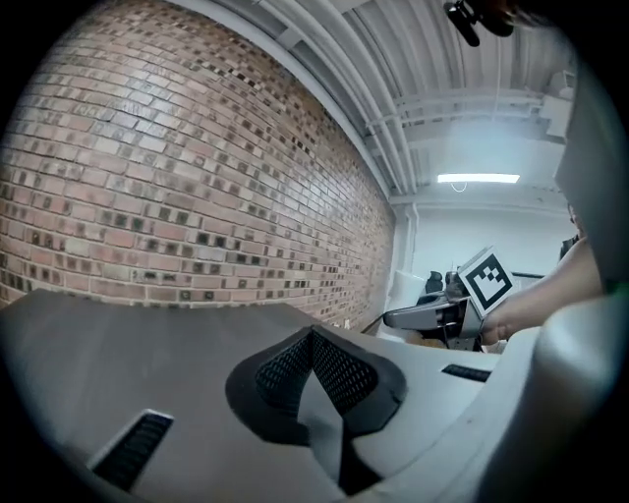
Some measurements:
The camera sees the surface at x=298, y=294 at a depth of 0.973m.
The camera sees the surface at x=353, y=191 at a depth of 1.480m.
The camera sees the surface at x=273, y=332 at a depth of 0.505m.
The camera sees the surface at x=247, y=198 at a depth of 0.658m.
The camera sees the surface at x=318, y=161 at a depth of 1.030m.
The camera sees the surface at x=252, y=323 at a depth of 0.530m.
